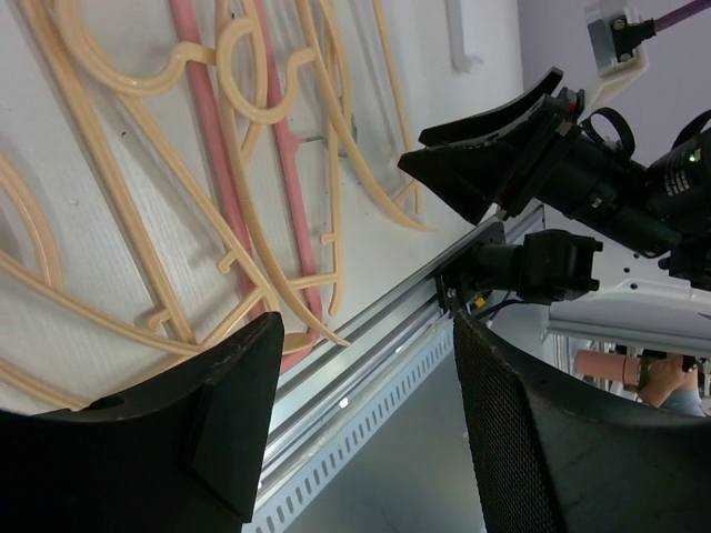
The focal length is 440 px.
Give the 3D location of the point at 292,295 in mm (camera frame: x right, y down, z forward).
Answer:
(-51, 21, 324)

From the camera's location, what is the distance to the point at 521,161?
0.295m

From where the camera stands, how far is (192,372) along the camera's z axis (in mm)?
93

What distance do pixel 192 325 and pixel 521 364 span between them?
0.242m

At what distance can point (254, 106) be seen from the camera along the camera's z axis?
0.295 meters

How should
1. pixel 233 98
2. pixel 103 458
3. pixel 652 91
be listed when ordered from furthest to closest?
pixel 652 91 → pixel 233 98 → pixel 103 458

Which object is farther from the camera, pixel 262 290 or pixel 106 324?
pixel 262 290

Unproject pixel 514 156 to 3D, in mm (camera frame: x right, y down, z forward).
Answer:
(106, -77, 298)

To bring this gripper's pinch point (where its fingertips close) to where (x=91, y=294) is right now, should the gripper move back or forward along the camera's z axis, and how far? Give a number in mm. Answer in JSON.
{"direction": "forward", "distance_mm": 91}

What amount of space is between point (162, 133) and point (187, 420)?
21.9cm

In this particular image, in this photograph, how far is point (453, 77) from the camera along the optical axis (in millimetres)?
535

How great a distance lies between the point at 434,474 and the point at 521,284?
10.67 inches

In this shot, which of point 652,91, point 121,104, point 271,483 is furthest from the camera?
point 652,91

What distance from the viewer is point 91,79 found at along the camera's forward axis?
0.231 m

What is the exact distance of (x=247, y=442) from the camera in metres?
0.110

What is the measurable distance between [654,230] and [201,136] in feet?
1.040

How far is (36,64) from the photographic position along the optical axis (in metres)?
0.213

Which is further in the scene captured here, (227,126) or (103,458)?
(227,126)

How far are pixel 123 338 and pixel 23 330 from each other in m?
0.049

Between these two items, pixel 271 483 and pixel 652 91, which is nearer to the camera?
pixel 271 483

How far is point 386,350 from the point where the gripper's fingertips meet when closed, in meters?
0.320

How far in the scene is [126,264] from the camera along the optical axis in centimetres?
25.3

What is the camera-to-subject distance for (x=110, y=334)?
0.249 meters

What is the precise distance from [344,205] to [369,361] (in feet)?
0.523

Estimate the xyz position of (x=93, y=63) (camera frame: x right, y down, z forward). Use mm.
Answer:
(-136, -103, 218)

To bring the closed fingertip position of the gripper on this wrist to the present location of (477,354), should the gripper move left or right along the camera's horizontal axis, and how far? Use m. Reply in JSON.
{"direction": "right", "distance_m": 0.030}

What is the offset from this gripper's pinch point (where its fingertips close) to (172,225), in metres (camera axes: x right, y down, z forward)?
(-0.120, -0.045, 0.123)
